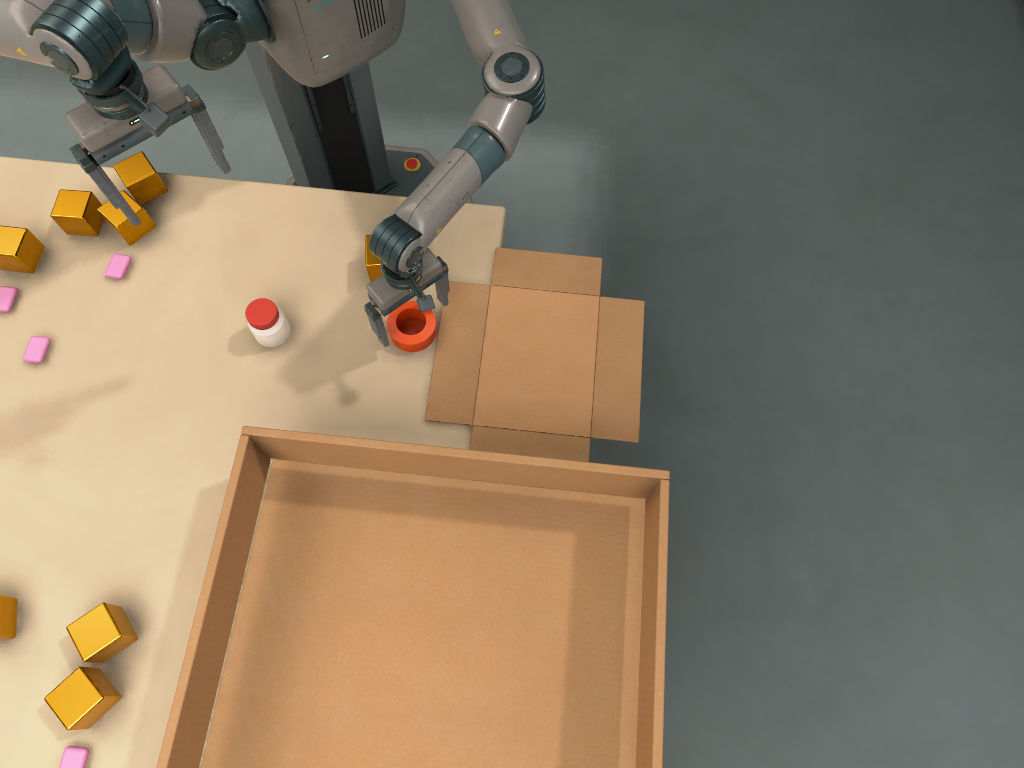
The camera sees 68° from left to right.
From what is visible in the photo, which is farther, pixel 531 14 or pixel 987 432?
pixel 531 14

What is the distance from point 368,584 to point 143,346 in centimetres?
64.8

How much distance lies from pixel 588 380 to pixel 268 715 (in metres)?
0.793

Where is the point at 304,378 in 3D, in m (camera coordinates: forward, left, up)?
(1.455, 0.395, 0.010)

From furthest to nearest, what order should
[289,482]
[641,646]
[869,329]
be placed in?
[869,329]
[289,482]
[641,646]

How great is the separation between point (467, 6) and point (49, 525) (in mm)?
1152

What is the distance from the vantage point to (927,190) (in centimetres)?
256.6

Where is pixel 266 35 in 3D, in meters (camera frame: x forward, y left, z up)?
(1.310, 0.421, 0.598)

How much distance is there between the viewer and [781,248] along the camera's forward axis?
97.03 inches

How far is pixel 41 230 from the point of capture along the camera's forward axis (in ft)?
5.141

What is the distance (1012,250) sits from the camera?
8.142 ft

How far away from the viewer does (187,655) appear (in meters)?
1.079

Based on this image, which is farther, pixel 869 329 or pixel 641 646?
pixel 869 329

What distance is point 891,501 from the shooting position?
215.1 cm

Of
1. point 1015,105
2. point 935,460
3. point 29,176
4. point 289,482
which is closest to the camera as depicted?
point 289,482

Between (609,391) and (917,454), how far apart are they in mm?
1257

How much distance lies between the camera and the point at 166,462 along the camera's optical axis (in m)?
1.386

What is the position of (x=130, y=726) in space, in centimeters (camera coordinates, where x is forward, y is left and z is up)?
(121.9, 60.9, -54.7)

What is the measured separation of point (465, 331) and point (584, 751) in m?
0.768

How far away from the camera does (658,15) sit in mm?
2844

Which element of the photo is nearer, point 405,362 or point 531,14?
point 405,362

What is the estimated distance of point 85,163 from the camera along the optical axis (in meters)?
0.908

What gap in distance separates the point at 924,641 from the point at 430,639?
1450 mm
